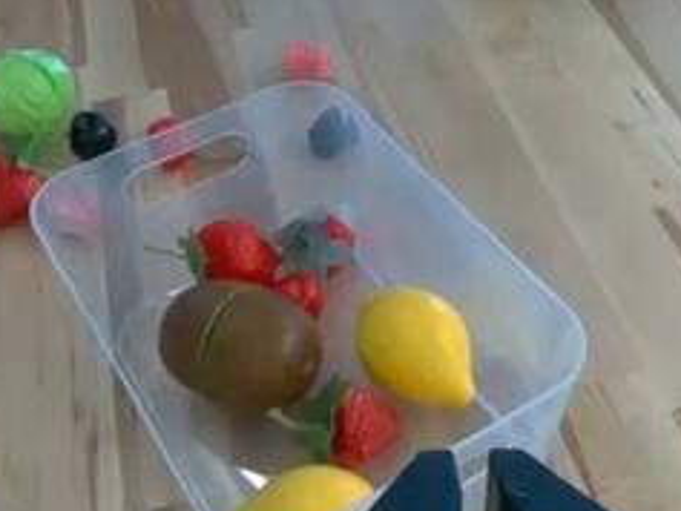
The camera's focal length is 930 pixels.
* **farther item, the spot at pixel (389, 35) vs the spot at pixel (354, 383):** The spot at pixel (389, 35)
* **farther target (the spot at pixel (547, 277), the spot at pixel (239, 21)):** The spot at pixel (239, 21)
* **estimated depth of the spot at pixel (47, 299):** 44.9 centimeters
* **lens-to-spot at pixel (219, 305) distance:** 36.2 centimeters
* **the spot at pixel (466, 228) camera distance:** 36.0 centimeters
